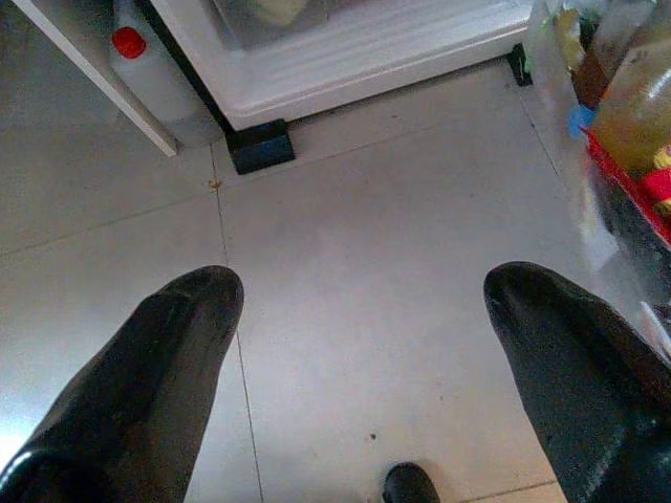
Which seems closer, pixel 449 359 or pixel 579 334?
pixel 579 334

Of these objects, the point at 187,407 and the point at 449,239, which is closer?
the point at 187,407

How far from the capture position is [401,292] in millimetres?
660

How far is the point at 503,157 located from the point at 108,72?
0.630 metres

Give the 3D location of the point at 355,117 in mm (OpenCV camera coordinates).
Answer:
(32, -228, 778)

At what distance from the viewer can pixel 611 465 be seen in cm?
6.1

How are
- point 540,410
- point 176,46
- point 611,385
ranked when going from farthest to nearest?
point 176,46 → point 540,410 → point 611,385

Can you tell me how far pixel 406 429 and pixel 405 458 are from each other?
1.49 inches

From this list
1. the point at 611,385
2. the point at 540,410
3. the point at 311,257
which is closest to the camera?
the point at 611,385

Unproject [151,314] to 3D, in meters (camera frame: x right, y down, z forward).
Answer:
(-0.032, 0.012, 0.073)

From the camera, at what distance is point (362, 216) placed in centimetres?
71.5

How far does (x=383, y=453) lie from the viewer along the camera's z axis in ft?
1.941

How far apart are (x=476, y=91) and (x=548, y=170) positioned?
0.189 metres

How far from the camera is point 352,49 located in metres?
0.722

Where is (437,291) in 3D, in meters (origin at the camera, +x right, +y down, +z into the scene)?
(0.151, 0.074, 0.650)

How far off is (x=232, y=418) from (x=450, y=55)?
0.677m

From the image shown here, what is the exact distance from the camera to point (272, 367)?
25.83 inches

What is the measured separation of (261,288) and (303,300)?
0.075 meters

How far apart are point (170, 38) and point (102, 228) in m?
0.404

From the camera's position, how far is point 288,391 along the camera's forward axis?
640mm

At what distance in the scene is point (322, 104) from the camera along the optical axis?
75.4 centimetres

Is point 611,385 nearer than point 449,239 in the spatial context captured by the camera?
Yes

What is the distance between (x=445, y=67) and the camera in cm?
73.6
